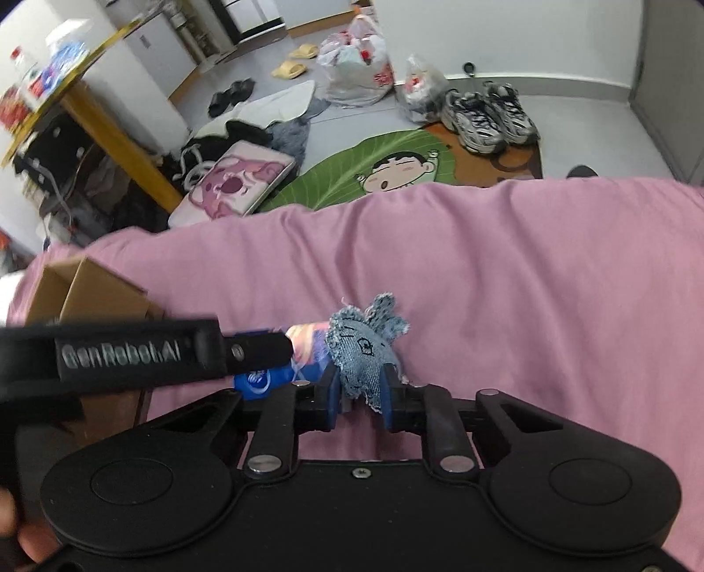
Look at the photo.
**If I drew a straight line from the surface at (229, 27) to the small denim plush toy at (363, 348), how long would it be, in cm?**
318 centimetres

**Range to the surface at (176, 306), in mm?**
258 millimetres

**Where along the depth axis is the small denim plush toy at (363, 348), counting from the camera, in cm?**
14 centimetres

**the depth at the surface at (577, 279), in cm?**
16 centimetres

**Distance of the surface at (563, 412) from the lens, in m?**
0.13 metres

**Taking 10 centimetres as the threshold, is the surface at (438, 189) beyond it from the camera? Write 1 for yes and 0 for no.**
1

